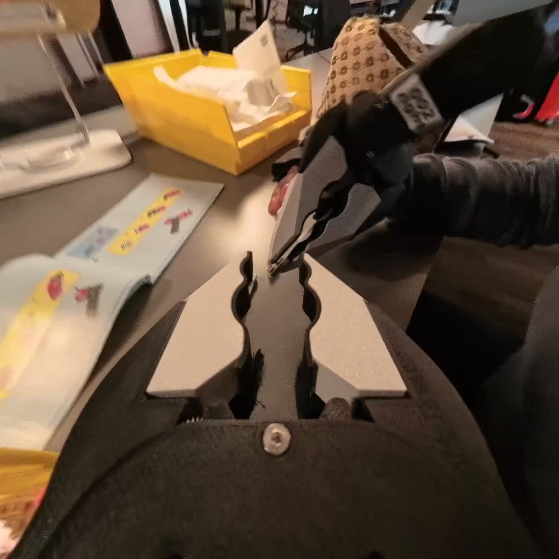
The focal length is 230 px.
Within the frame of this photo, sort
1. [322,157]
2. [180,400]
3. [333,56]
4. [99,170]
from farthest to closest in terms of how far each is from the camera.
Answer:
[333,56] → [99,170] → [322,157] → [180,400]

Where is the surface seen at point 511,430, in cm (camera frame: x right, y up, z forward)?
(19.8, -12.9, 20.0)

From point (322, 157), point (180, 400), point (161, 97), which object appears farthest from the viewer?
point (161, 97)

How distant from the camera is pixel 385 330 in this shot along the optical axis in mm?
83

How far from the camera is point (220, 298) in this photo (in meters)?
0.096

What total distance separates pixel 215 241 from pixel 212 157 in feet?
0.609

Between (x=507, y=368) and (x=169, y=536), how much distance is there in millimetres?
344

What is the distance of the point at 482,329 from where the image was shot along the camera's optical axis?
1.122 feet

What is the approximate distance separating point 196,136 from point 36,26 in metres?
0.215

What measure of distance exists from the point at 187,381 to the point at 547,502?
0.252 meters

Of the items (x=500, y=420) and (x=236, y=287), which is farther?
(x=500, y=420)

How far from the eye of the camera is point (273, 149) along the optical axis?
1.352 ft

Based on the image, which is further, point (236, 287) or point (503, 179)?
point (503, 179)

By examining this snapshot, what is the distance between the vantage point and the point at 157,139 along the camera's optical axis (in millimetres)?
451

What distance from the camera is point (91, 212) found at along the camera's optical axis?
32.0cm

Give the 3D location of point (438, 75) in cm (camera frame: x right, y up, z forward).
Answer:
(9.9, 12.7, 14.6)

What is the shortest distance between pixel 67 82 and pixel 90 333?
4492 millimetres

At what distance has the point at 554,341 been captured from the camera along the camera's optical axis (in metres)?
0.180

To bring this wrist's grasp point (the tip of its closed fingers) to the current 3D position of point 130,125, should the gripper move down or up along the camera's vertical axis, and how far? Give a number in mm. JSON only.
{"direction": "up", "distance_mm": 315}

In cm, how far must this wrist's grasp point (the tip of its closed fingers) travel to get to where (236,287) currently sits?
5.6

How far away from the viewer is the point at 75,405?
0.589ft

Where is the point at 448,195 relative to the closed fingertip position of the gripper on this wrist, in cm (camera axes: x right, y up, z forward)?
(18.9, 7.9, 11.0)

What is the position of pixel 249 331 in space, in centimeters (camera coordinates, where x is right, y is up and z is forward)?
(-2.8, -4.8, 21.9)

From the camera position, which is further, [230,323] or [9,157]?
[9,157]

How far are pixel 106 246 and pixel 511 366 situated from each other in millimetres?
467

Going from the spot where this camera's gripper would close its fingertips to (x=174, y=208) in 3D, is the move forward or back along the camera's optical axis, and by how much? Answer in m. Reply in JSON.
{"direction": "forward", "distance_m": 0.177}

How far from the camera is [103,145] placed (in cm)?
43.8
